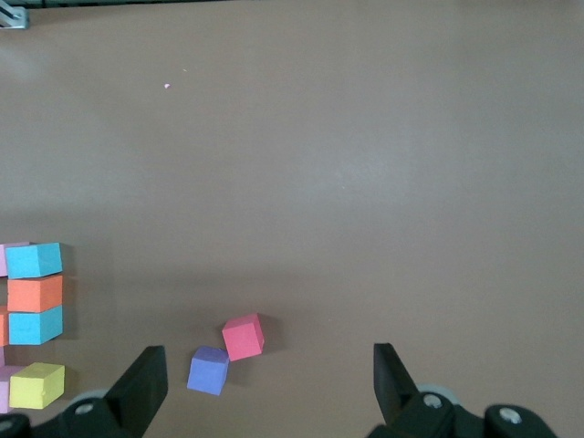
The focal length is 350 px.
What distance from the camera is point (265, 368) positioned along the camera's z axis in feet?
2.27

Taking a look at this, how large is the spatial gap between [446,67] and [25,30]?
81.7cm

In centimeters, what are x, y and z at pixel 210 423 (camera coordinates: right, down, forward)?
(-16.8, 40.7, 70.0)

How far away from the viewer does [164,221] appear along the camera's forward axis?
27.15 inches

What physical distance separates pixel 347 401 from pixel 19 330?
2.061 feet

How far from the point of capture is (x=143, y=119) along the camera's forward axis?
683 mm

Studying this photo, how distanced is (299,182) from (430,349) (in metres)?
0.41

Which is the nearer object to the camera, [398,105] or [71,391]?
[398,105]

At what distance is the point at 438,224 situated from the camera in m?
0.67

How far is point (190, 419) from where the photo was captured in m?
0.70

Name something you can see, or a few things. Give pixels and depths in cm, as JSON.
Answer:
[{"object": "purple cube", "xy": [208, 370], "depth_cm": 63.2}, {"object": "loose red cube", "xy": [244, 337], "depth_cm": 62.8}]

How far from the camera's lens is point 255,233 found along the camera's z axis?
2.238 feet

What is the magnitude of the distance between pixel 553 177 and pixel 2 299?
1105 millimetres

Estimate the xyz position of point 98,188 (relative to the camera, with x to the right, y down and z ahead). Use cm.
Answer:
(-38.8, -6.3, 69.3)

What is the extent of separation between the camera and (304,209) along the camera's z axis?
0.68 metres

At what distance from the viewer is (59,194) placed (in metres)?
0.70

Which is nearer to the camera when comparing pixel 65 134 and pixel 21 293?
pixel 21 293
